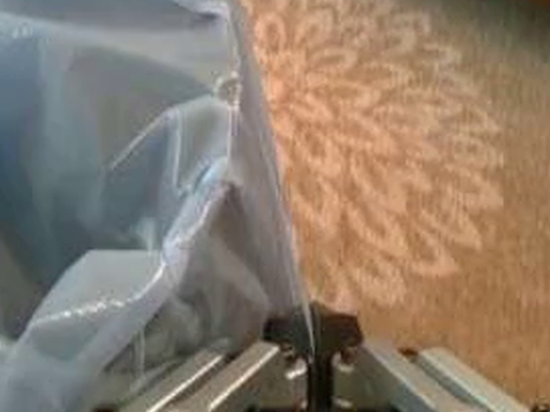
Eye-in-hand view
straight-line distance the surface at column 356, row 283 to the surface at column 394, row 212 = 74 millimeters
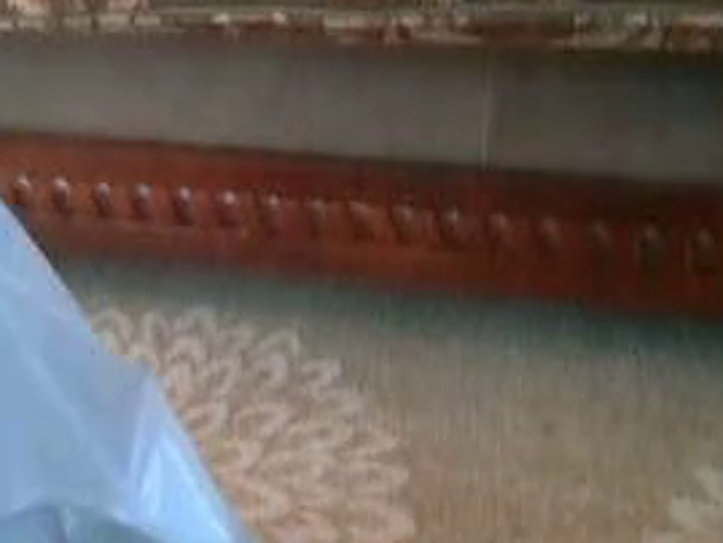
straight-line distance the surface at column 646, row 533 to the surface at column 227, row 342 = 391 millimeters
